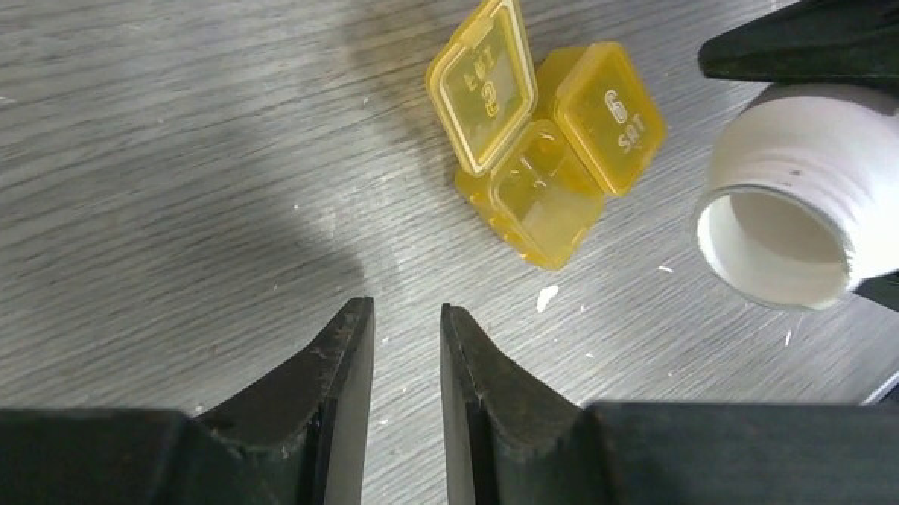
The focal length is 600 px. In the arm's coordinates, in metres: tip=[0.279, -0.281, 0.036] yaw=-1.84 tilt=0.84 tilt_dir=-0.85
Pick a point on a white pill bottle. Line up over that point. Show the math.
White pill bottle: pixel (796, 222)
Where the gripper would land: (363, 290)
Error right in the image ≈ 0.065 m
Error up in the image ≈ 0.026 m
Image right, in the arm's axes = (cos(yaw), sin(yaw)) = (cos(-1.84), sin(-1.84)) = (-0.266, -0.964)
Image up, in the arm's axes = (-sin(yaw), cos(yaw)) = (0.964, -0.266)
Move = error right · image right + error up · image up = 0.065 · (-0.266, -0.964) + 0.026 · (0.964, -0.266) = (0.008, -0.070) m
Target = tip + move = (0.279, -0.281) + (0.008, -0.070) = (0.287, -0.351) m
Distance to move = √(0.008² + (-0.070)²) = 0.070 m
Already lined up (within 0.02 m)? 0.070 ≥ 0.02, so no
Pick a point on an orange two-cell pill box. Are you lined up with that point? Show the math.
Orange two-cell pill box: pixel (555, 136)
Where the gripper would land: (363, 290)
Error right in the image ≈ 0.046 m
Error up in the image ≈ 0.043 m
Image right, in the arm's axes = (cos(yaw), sin(yaw)) = (cos(-1.84), sin(-1.84)) = (-0.266, -0.964)
Image up, in the arm's axes = (-sin(yaw), cos(yaw)) = (0.964, -0.266)
Move = error right · image right + error up · image up = 0.046 · (-0.266, -0.964) + 0.043 · (0.964, -0.266) = (0.029, -0.056) m
Target = tip + move = (0.279, -0.281) + (0.029, -0.056) = (0.308, -0.337) m
Distance to move = √(0.029² + (-0.056)²) = 0.063 m
Lined up (within 0.02 m)? 0.063 ≥ 0.02, so no
